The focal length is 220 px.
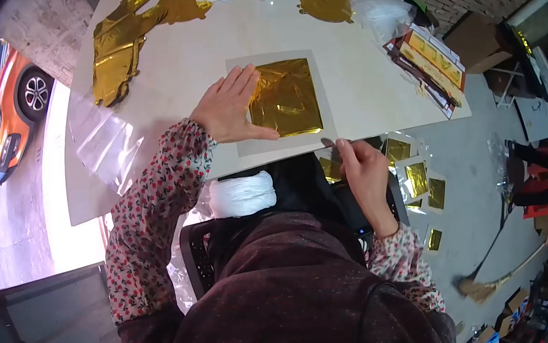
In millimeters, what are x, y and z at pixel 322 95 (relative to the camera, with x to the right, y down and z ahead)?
(84, -134, 362)

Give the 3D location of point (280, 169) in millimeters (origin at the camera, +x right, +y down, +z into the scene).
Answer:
(15, -5, 538)

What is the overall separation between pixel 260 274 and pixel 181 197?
15.3cm

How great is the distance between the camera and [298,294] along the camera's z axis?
0.767 feet

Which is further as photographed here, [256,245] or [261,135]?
[256,245]

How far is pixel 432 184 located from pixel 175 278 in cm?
144.9

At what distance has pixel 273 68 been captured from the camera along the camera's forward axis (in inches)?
14.11

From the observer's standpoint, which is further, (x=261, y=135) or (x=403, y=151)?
(x=403, y=151)

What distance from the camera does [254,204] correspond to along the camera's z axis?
50.1 centimetres

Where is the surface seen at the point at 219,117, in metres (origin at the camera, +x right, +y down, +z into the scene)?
(-0.075, -0.075, 0.291)

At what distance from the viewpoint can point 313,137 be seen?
13.80 inches

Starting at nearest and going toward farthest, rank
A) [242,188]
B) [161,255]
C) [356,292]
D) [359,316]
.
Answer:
[359,316] < [356,292] < [161,255] < [242,188]

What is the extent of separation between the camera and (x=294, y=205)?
1.681 feet

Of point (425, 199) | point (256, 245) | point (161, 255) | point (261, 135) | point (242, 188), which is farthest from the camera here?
point (425, 199)

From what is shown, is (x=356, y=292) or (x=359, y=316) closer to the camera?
(x=359, y=316)

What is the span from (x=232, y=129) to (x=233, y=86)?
8.9 cm

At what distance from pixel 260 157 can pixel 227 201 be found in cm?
19.5

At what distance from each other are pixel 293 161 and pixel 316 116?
0.192 m

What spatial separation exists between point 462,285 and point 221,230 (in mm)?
1817

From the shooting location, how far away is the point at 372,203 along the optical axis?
0.307m

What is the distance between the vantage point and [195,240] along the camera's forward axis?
1.583 feet

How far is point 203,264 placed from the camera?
0.472m

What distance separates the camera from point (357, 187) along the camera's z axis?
1.017 ft
